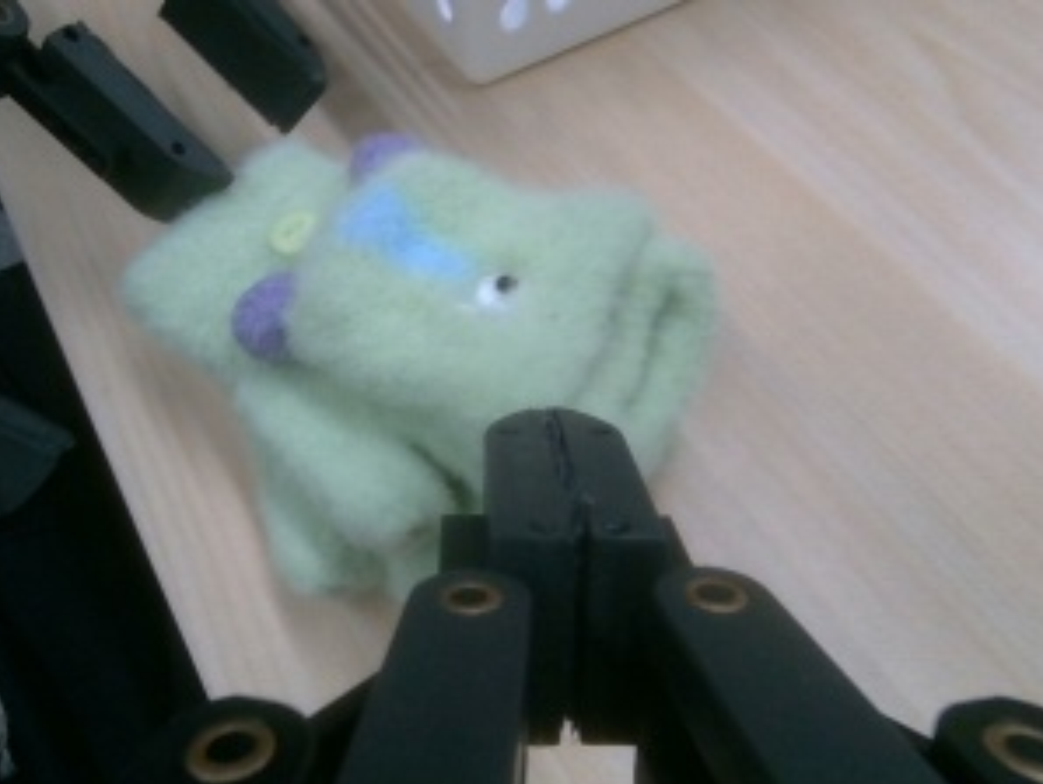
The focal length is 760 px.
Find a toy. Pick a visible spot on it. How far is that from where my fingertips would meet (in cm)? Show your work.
Where the fingertips would meet: at (534, 464), depth ~ 11.2 cm
Toy: at (425, 330), depth ~ 13.6 cm
Forward = object depth - fingertip depth = 13.6 - 11.2 = 2.4 cm
Right of the fingertips ~ -1.8 cm
Down from the fingertips ~ -2.2 cm
Distance = sqrt(forward**2 + right**2 + down**2) = sqrt(2.4**2 + (-1.8)**2 + (-2.2)**2) = 3.7 cm
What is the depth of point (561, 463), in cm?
9.2
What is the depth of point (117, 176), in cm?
16.1
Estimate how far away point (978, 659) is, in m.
0.146
